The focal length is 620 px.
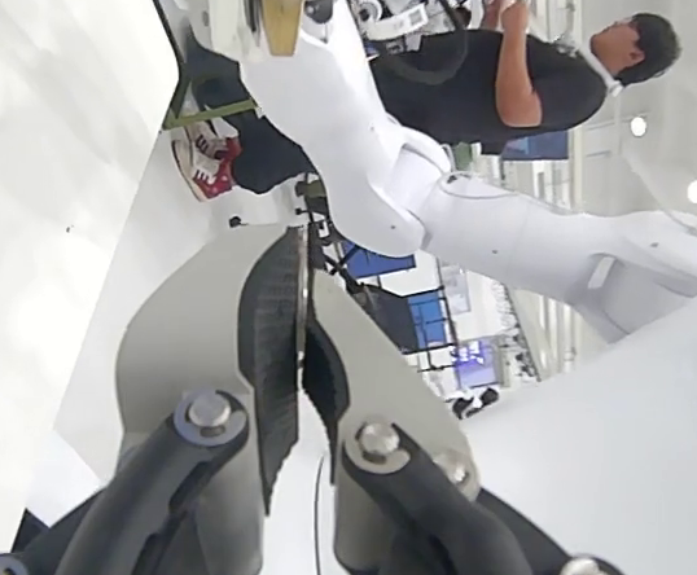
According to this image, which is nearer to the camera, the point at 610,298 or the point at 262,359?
the point at 262,359

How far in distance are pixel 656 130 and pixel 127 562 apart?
19.720ft

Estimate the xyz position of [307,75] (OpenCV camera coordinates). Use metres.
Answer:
(-0.029, -0.152, 0.443)

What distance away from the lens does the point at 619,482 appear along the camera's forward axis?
36.9 centimetres

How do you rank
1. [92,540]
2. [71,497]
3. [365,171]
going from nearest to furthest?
[92,540]
[365,171]
[71,497]

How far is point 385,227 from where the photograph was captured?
609mm

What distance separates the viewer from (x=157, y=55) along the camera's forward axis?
25.98 inches

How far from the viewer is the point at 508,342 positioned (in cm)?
518.5

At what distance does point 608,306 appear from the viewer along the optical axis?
1.918 ft

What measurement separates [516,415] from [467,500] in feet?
1.232

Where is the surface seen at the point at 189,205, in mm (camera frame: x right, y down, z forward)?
(-642, -332, 2473)

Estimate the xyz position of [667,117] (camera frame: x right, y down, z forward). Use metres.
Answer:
(2.627, -1.401, 5.165)

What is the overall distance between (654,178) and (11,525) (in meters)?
5.898

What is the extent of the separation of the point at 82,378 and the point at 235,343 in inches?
61.57

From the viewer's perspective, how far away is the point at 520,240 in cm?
59.1

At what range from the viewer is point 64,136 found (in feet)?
1.459

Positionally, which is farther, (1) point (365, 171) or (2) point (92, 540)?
(1) point (365, 171)

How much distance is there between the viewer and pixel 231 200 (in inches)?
119.46

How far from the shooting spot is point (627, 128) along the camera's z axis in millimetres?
5469

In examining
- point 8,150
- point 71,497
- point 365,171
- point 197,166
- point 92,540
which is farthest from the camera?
point 197,166

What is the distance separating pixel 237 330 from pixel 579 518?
33.0 cm

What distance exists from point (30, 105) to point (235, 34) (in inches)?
11.02

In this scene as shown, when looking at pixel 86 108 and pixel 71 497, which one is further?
pixel 71 497
